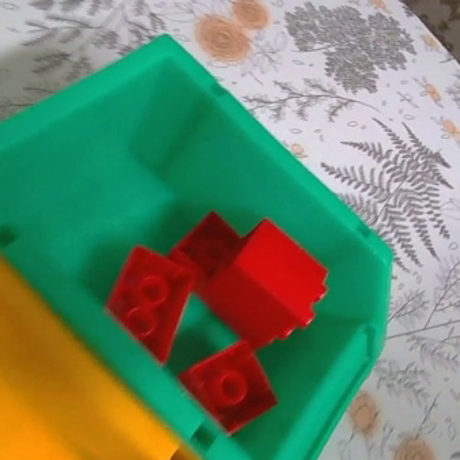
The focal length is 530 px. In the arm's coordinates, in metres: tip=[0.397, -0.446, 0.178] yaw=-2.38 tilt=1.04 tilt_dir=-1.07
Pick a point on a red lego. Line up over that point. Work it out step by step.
Red lego: pixel (229, 381)
Where the gripper would land: (113, 452)
Error right in the picture ≈ 0.057 m
Error up in the picture ≈ 0.034 m
Picture right, in the arm's axes = (cos(yaw), sin(yaw)) = (cos(-2.38), sin(-2.38)) = (-0.724, -0.690)
Picture up, in the arm's axes = (-sin(yaw), cos(yaw)) = (0.690, -0.724)
Move = error right · picture right + error up · picture up = 0.057 · (-0.724, -0.690) + 0.034 · (0.690, -0.724) = (-0.018, -0.064) m
Goal = tip + move = (0.397, -0.446) + (-0.018, -0.064) = (0.379, -0.510) m
Length of the move = √((-0.018)² + (-0.064)²) = 0.066 m
Lined up to begin with (within 0.02 m)? 0.066 ≥ 0.02, so no
